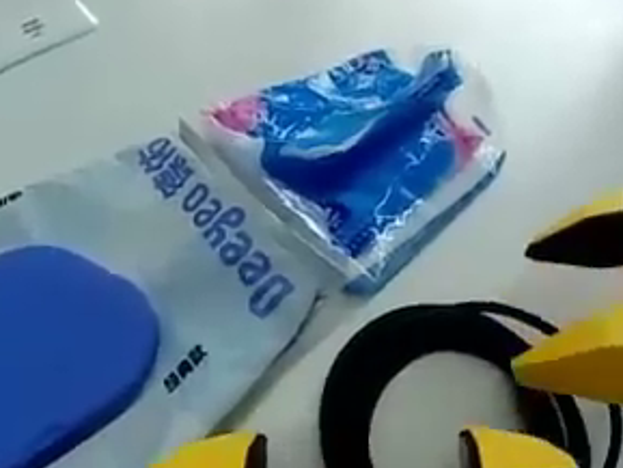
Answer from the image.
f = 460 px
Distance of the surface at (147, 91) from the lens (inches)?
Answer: Approx. 8.7in.
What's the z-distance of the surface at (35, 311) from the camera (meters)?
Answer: Approx. 0.134m.
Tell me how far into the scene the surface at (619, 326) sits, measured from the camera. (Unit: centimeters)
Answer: Approx. 10.0cm.
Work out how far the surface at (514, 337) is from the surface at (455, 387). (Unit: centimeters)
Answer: Approx. 3.3cm.
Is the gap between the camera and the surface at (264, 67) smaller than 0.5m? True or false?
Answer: True.
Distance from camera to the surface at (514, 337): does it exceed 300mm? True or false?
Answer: False.
